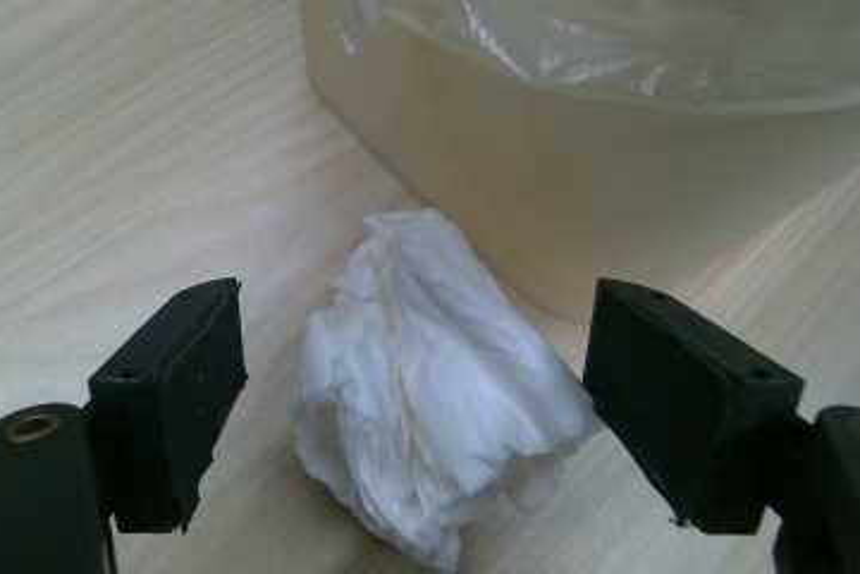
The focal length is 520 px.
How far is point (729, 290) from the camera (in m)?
0.149
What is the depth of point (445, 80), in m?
0.114
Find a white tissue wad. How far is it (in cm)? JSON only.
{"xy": [445, 417], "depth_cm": 8.1}
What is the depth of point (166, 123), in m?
0.167
